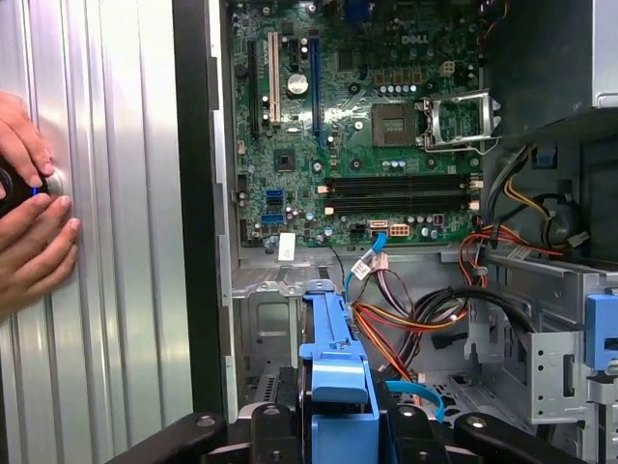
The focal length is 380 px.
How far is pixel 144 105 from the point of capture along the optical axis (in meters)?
0.397

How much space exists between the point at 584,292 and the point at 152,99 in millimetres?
415

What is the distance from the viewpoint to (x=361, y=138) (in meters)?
0.380

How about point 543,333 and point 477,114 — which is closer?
point 543,333

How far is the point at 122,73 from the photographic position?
395 mm

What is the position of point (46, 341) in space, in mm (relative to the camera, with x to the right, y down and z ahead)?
(-286, 114, 412)

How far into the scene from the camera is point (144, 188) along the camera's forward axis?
1.321ft

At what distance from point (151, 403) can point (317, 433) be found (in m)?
0.372

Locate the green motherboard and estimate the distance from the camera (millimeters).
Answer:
(387, 96), 376 millimeters

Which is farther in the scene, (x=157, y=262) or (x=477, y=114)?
(x=157, y=262)

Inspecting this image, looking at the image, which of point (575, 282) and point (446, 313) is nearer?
point (575, 282)

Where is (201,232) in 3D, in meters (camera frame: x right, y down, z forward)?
(-0.065, -0.003, 0.229)

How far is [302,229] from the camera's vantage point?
15.15 inches

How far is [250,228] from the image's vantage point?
384mm

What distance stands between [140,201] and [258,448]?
366mm

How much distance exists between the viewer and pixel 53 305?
40.9 cm

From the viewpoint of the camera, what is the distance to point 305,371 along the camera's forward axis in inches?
5.30

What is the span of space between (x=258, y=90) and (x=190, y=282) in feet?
0.736
